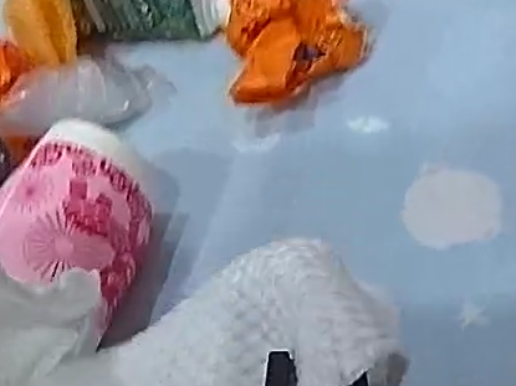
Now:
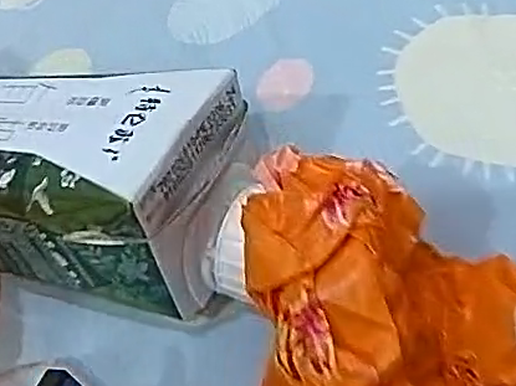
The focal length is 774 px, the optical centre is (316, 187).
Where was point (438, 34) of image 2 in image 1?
out of view
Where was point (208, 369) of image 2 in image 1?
[209, 58]
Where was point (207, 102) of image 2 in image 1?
out of view
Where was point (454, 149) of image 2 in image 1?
out of view
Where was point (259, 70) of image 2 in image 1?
out of view
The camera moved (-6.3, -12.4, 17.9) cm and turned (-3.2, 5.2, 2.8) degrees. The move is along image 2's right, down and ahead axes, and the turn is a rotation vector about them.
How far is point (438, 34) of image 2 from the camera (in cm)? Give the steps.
In image 1: out of view, so can't triangulate
Estimated depth ≈ 23.2 cm
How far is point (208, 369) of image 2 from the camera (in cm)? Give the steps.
In image 1: (209, 58)
Lens distortion: small
With the camera's turn undone = (209, 58) rotated by (3.2, -5.2, -2.8) degrees = (127, 18)
Disparity in y = 18 - 369 = -351 px
Pixels from centre = 18 - 187 = -169 px
Depth = (focal length × move down - pixels from centre × move ahead) / disparity = (774 × (-12.4) - (-169) × 17.9) / (-351) = (-9597.6 - (-3025.1)) / (-351) = -6572.5 / (-351) = 18.7 cm
